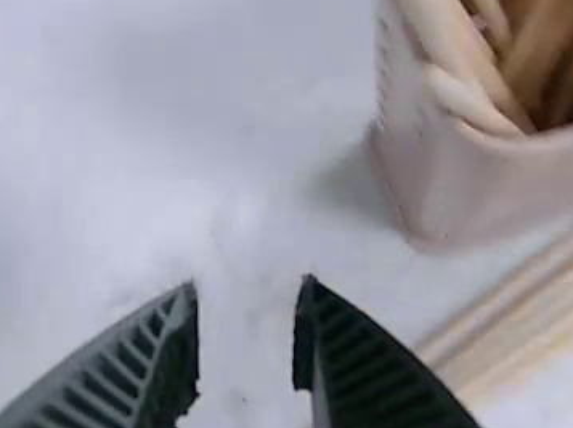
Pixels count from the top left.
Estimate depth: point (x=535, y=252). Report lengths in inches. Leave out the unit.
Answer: 11.9
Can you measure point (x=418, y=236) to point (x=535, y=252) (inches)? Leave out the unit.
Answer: 1.9
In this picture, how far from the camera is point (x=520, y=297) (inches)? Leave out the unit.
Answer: 11.7
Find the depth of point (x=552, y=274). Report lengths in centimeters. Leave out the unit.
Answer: 29.9
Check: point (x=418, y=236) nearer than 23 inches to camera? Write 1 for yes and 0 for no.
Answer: 1
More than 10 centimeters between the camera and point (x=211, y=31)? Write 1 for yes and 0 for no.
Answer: 1
